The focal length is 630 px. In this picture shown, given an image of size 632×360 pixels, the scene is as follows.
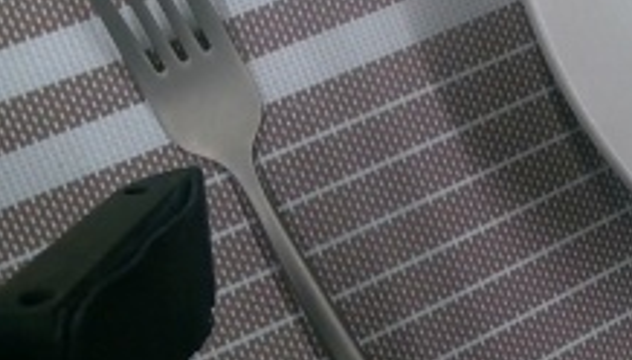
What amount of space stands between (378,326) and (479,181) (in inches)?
1.75

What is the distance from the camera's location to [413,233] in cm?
15.8

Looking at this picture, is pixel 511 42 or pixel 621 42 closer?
pixel 621 42

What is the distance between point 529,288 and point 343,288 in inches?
1.89

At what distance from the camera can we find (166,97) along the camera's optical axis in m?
0.16

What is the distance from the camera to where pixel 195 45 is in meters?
0.15

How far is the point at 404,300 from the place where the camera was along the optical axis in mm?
158

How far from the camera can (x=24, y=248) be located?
15.8 centimetres

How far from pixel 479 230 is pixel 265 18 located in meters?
0.08

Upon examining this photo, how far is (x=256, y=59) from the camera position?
0.16 m

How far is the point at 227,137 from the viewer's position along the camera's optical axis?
15.6cm

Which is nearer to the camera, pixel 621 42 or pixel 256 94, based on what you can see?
pixel 621 42

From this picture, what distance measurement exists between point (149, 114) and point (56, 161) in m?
0.02

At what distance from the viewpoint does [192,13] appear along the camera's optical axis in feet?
0.51

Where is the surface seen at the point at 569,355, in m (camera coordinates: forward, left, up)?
(0.158, -0.066, -0.046)

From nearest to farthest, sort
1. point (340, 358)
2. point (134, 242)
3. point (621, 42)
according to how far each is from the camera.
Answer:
point (134, 242) < point (621, 42) < point (340, 358)

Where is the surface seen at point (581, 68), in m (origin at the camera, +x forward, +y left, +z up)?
(0.125, -0.055, 0.023)
